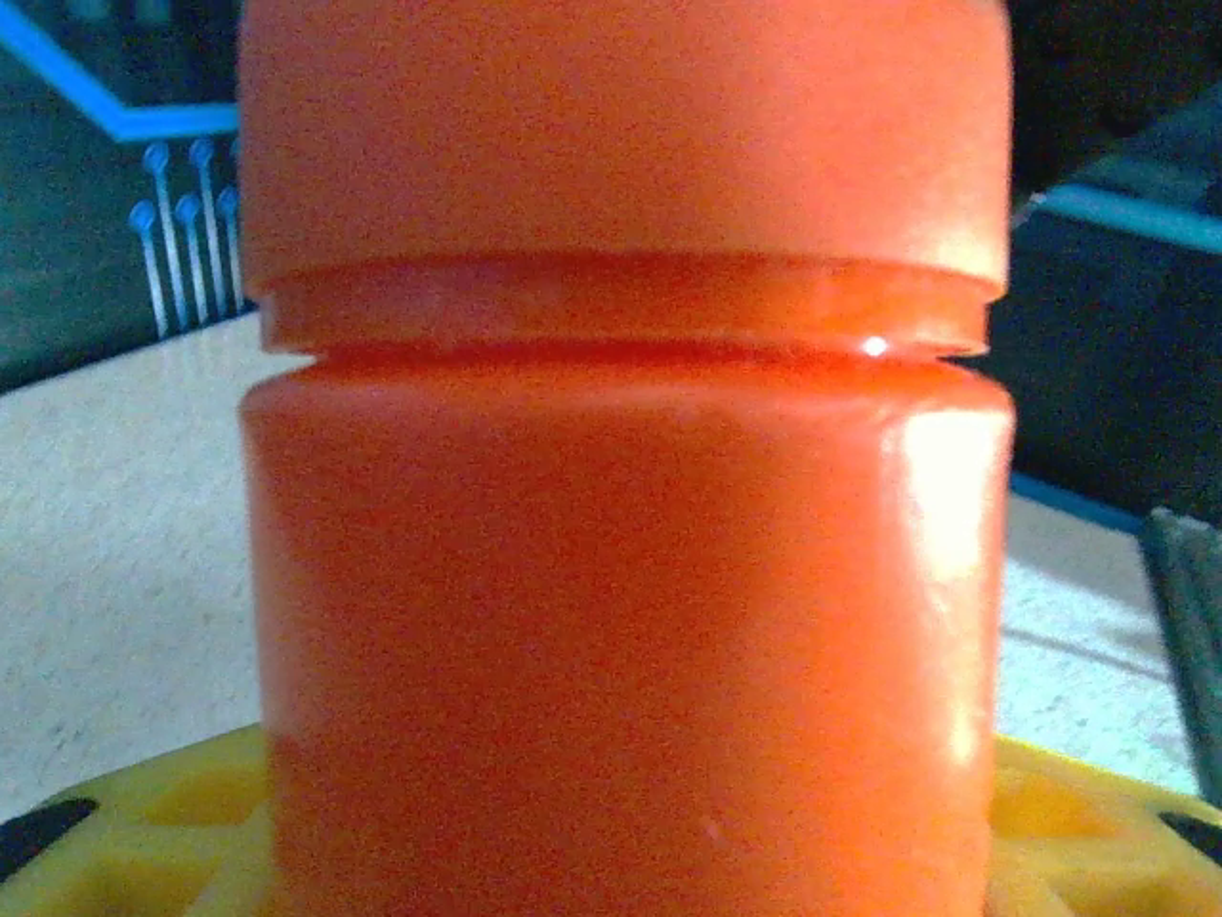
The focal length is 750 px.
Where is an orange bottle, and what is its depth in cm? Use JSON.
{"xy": [631, 478], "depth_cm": 4.4}
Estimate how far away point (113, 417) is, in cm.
47.0
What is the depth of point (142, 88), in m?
0.50
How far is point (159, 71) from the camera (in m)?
0.51
